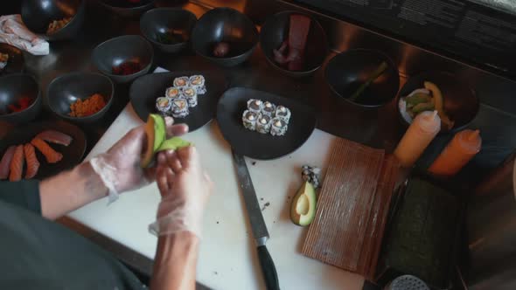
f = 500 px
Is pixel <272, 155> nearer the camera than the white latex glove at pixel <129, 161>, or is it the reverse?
The white latex glove at pixel <129, 161> is nearer.

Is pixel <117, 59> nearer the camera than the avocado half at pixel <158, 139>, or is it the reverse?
The avocado half at pixel <158, 139> is nearer.

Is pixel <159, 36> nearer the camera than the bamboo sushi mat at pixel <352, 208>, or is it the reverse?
The bamboo sushi mat at pixel <352, 208> is nearer.

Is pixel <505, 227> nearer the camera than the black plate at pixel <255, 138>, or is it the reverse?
Pixel <505, 227> is nearer.

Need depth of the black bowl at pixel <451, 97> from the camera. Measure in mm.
1077 mm, roughly.

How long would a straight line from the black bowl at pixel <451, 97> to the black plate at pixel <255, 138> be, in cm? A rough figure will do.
Approximately 43 cm.

